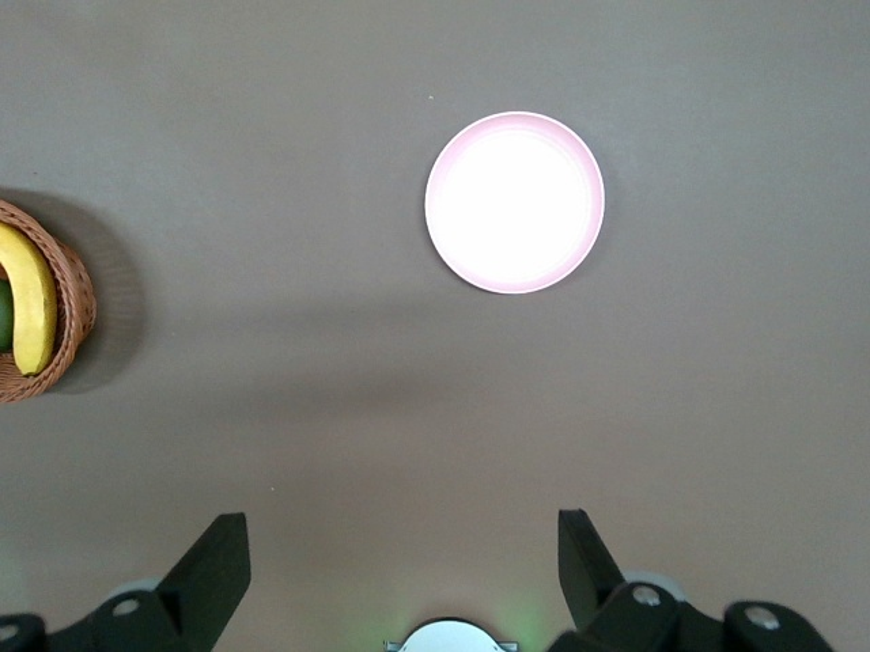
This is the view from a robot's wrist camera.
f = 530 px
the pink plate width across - 198 millimetres
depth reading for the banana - 598 millimetres
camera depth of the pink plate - 591 millimetres
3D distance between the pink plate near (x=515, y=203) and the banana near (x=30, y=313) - 569 millimetres
